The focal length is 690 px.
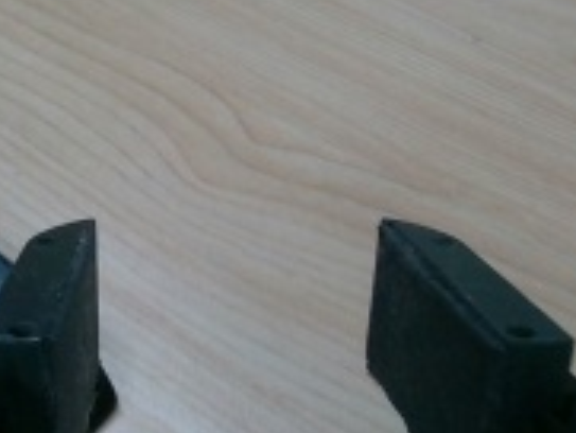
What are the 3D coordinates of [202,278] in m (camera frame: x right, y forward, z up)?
(-0.026, 0.205, -0.018)

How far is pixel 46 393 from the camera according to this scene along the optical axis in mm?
70

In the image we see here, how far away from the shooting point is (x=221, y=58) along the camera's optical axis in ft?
0.874

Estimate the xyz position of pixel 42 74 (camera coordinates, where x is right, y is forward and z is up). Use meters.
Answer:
(-0.094, 0.255, 0.055)

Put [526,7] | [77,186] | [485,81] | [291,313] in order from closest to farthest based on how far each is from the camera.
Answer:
[291,313]
[77,186]
[485,81]
[526,7]

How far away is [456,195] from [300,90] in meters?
0.068

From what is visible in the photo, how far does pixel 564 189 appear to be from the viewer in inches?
9.35

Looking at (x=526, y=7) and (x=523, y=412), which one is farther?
(x=526, y=7)

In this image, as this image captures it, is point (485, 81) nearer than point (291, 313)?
No

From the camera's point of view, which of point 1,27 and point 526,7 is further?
point 526,7

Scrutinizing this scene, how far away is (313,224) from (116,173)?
68mm

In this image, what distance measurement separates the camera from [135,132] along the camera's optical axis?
0.240m

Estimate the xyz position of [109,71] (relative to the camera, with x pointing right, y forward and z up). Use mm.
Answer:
(-68, 258, 55)

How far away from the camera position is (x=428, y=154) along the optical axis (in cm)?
24.3

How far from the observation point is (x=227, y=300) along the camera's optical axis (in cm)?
20.1

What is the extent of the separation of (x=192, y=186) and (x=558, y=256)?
0.113 m

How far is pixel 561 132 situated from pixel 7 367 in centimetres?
22.5

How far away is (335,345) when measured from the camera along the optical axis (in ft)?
0.640

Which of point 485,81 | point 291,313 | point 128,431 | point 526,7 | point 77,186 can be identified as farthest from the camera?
point 526,7

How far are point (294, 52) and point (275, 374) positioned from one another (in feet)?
0.443

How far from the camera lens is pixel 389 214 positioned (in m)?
0.225

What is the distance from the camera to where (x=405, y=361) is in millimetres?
96
